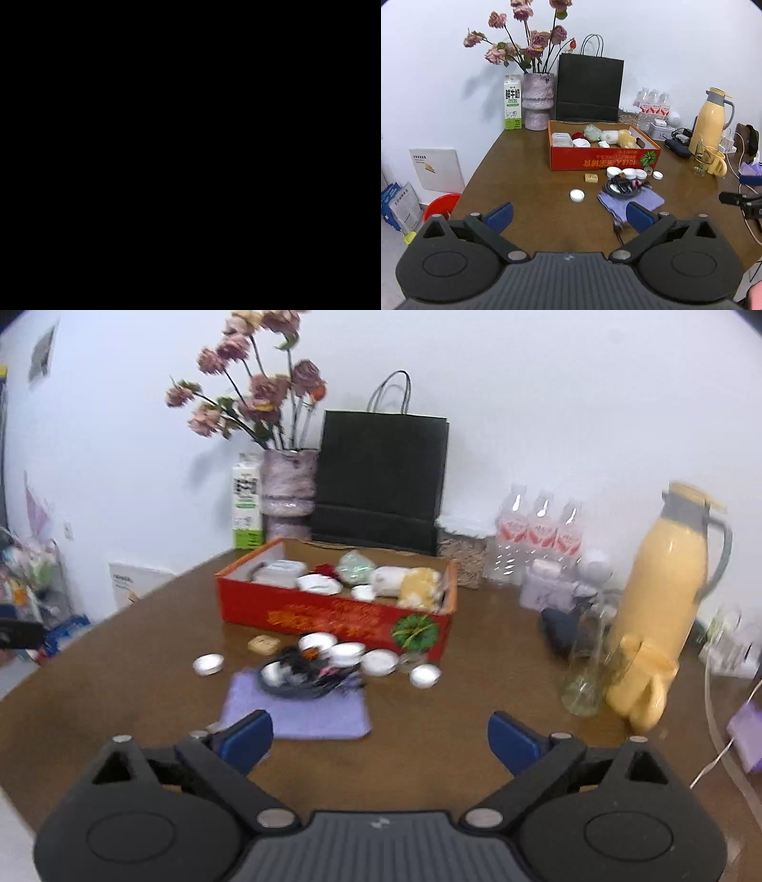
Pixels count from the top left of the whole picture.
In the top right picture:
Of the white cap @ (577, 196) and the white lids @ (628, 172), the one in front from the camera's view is the white cap.
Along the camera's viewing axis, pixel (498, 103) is 771 millimetres out.
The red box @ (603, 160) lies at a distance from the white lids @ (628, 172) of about 78 millimetres.
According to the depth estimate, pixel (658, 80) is 743 millimetres from the camera.
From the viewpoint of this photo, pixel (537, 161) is 514 millimetres away.
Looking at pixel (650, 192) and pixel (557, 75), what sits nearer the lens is pixel (650, 192).
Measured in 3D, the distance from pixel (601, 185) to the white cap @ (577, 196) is 83 millimetres.
